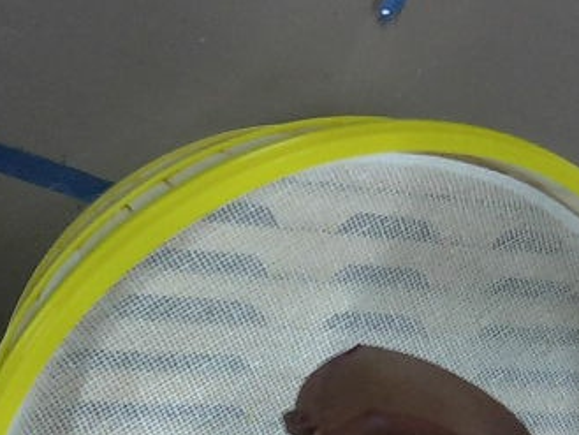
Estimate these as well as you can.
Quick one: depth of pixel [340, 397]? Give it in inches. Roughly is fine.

Roughly 7 in.

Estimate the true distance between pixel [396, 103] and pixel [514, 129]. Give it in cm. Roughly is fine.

5 cm or so.

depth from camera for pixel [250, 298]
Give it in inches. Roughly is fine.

It's 9 in away.

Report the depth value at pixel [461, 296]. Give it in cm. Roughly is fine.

Maybe 24 cm.

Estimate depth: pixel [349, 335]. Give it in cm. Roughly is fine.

Pixel [349, 335] sits about 23 cm away.

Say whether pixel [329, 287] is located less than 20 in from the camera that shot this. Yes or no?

yes

